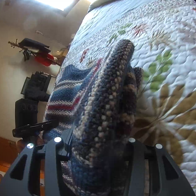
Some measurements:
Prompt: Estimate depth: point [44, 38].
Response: approximately 1.86 meters

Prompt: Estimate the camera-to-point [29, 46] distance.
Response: approximately 1.38 meters

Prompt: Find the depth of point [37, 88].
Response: approximately 1.58 meters

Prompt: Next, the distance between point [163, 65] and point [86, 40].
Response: approximately 0.61 meters

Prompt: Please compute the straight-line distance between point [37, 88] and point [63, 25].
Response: approximately 1.62 meters

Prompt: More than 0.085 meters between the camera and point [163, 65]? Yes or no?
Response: yes

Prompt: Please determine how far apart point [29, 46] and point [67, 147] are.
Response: approximately 2.25 meters

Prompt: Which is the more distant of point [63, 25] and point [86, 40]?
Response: point [63, 25]

